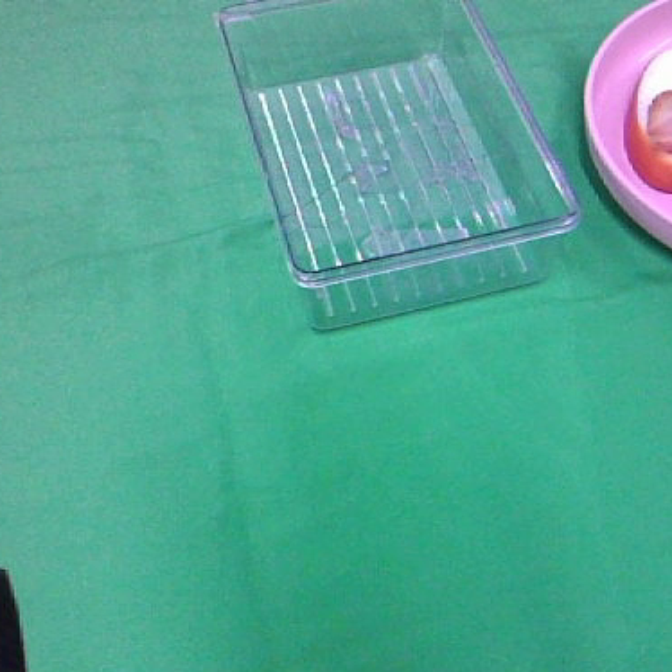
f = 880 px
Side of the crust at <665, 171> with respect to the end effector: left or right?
right
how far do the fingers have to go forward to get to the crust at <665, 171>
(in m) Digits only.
0.357
